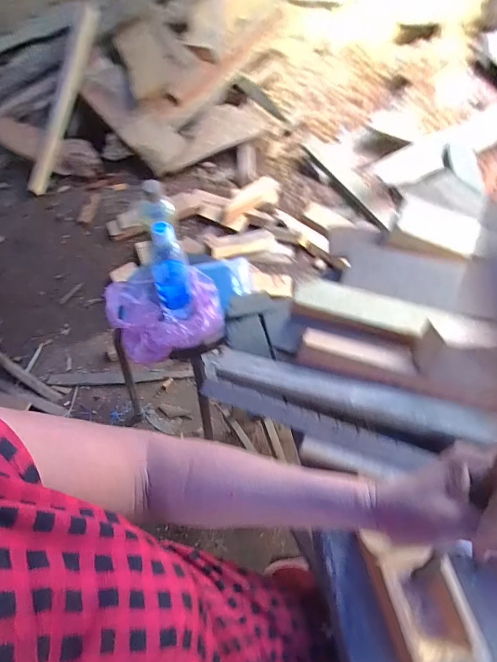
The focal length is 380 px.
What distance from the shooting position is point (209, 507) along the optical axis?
0.286m

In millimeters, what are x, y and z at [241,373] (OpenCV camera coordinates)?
(-11, 58, 463)

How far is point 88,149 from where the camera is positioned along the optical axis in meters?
1.940

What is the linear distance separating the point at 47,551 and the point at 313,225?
192.3 centimetres

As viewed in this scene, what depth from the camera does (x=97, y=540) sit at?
0.620ft

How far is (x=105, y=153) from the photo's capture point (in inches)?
76.47

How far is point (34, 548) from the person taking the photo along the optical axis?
16.1 centimetres

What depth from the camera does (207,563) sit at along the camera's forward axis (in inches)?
14.91

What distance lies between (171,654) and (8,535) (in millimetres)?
108

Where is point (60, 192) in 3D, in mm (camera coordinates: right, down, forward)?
(-918, -625, 1943)

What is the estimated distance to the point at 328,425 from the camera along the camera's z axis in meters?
0.440

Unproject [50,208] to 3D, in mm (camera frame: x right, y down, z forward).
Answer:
(-985, -563, 1958)

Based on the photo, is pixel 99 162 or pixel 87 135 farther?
pixel 87 135

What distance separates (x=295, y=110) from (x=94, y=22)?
1082mm

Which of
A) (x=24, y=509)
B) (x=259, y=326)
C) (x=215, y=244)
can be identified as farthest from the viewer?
(x=215, y=244)

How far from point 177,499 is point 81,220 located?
1.715m

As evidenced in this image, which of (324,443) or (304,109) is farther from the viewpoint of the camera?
(304,109)

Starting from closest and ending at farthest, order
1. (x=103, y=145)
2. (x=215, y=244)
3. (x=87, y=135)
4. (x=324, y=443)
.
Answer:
(x=324, y=443), (x=215, y=244), (x=103, y=145), (x=87, y=135)

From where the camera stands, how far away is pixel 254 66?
2516 millimetres

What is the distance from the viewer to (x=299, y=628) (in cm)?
37.3

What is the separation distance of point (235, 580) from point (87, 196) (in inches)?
77.72

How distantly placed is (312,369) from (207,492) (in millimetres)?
230

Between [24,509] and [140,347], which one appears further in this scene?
[140,347]
